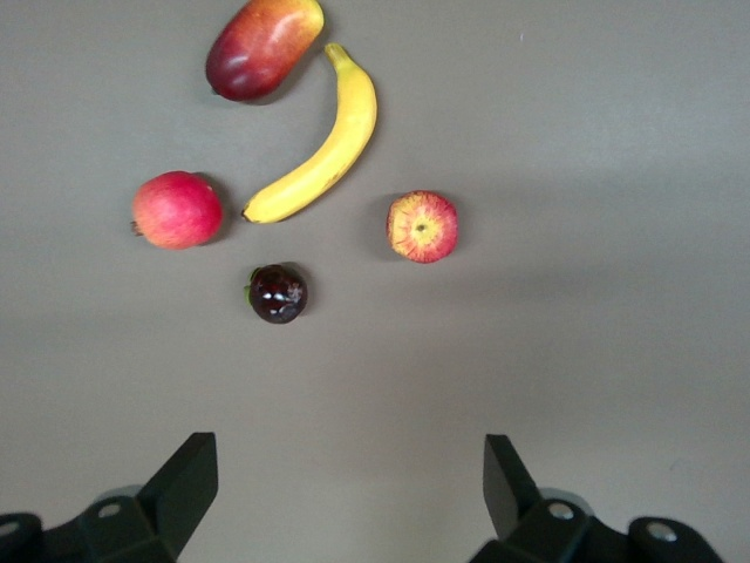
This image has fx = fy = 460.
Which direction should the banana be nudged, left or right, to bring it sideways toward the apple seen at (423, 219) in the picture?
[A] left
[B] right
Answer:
B
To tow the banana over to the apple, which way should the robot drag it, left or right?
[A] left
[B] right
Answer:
B
